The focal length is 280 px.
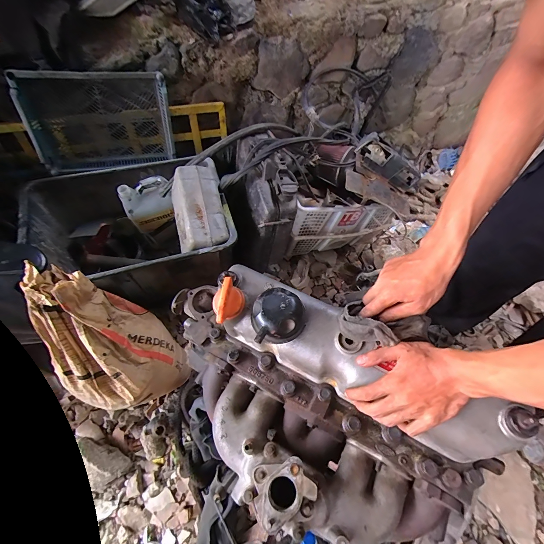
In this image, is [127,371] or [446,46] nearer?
[127,371]

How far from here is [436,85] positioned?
1.21 metres

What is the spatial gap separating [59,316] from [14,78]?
0.58 m

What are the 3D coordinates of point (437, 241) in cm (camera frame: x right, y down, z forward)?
(22.0, -4.1, 37.2)

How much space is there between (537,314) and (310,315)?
1190 millimetres

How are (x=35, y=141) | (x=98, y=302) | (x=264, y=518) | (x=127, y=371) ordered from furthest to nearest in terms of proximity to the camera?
(x=35, y=141), (x=127, y=371), (x=98, y=302), (x=264, y=518)

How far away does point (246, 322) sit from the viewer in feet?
1.50

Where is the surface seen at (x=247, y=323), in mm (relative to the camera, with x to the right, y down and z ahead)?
(-40, 85, 456)

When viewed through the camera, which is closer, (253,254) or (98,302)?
(98,302)

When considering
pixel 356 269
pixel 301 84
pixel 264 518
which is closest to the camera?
pixel 264 518

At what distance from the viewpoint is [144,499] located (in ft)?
2.68

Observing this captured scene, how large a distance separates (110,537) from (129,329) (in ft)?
1.90

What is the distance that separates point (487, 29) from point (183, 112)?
1178mm

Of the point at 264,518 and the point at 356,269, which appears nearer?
the point at 264,518

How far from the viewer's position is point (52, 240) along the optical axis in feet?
2.85

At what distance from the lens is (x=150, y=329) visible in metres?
0.83

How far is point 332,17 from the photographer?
0.91 metres

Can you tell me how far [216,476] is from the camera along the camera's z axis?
2.513ft

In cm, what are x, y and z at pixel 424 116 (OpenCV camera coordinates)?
(72.1, -73.5, 132.3)

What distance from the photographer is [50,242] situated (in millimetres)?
860

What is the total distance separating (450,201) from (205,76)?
0.91 meters

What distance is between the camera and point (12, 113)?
2.503ft

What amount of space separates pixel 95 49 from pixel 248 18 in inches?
17.76
